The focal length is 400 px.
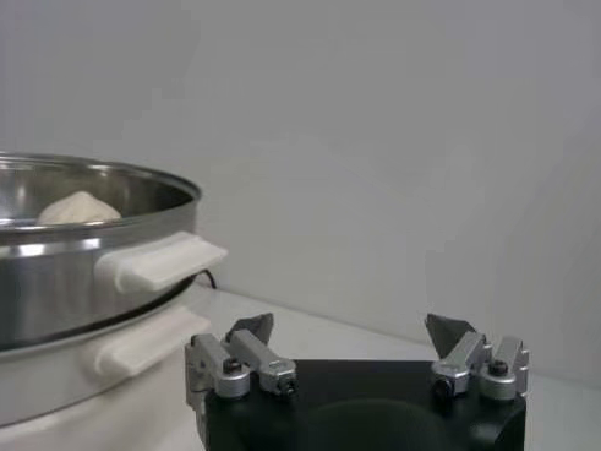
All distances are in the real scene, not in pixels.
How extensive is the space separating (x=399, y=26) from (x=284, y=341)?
451 millimetres

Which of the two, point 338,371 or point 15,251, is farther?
point 15,251

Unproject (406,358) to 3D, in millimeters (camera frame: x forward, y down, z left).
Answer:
(543, 184, -148)

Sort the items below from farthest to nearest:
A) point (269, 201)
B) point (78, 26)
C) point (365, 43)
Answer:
1. point (78, 26)
2. point (269, 201)
3. point (365, 43)

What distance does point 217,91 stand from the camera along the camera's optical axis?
633mm

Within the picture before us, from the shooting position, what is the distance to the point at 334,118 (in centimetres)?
56.9

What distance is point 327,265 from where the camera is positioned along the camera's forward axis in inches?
24.18

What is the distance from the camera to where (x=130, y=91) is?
2.272 ft

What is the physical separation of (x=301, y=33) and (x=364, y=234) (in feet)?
0.98

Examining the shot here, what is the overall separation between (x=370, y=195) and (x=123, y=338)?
1.255 ft

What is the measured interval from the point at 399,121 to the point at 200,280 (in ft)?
1.38

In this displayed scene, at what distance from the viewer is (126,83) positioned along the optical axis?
69.2 centimetres

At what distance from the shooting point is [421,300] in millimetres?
569

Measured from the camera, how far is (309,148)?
0.59 metres

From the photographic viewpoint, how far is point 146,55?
0.67 metres

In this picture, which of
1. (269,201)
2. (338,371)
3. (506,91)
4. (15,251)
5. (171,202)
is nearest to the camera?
(338,371)

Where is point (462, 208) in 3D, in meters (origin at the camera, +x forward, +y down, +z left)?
(0.523, -0.022, -0.218)

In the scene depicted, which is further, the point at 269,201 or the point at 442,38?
the point at 269,201

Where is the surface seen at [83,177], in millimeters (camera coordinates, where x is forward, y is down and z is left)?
(470, -54, 242)

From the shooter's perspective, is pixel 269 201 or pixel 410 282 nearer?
pixel 410 282

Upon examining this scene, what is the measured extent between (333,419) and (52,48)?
0.84 m

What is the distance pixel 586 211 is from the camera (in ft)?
1.53

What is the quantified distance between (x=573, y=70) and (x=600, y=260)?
0.768 ft
